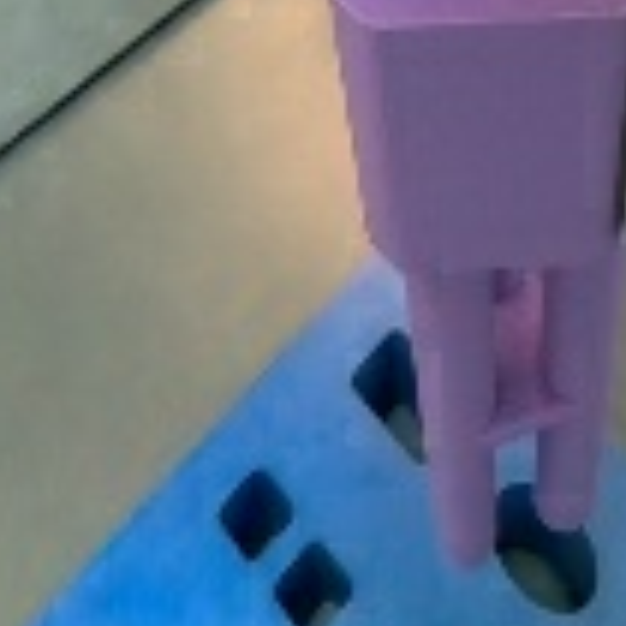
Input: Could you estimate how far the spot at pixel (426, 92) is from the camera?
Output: 11.2 centimeters
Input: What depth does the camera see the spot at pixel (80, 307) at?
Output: 47.3 centimeters
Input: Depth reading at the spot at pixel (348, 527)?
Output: 35.5 centimeters
